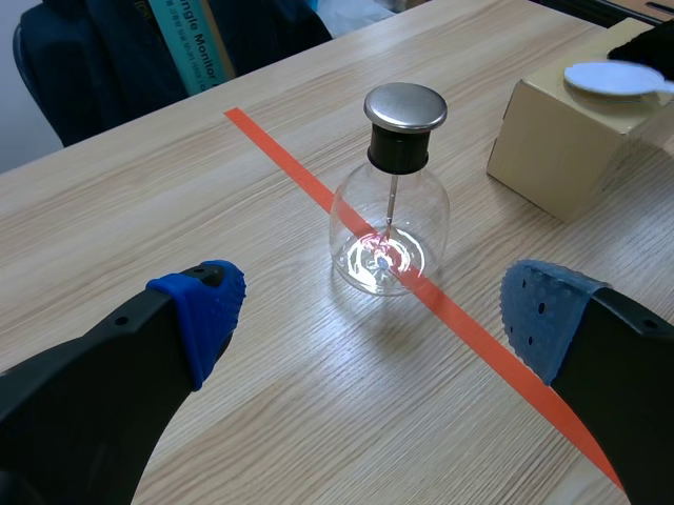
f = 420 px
The camera depth at the point at column 659, row 241 is 367 mm.
From the viewpoint of this photo, the point at column 613, row 205 is 394 mm away.
Measured from the camera, the point at column 561, row 315 is 97 mm away.
The depth offset of the point at column 119, row 80 relative to the point at column 264, row 262 is 147 mm.
The depth of the point at column 373, row 141 is 259 mm.
The camera depth at the point at column 597, row 215 is 388 mm.
